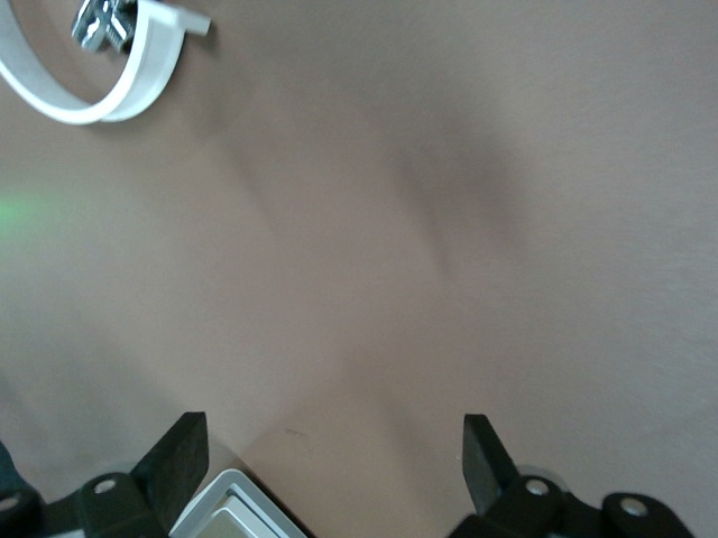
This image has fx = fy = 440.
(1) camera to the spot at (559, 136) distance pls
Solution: 18.3 cm.
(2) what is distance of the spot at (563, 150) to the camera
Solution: 18.4 cm.
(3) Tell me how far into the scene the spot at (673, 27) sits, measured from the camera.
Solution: 15.6 cm.
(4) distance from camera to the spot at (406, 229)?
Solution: 22.6 cm.
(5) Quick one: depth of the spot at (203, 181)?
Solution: 26.9 cm.
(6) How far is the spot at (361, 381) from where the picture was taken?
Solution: 27.7 cm.
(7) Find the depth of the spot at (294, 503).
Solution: 35.7 cm.
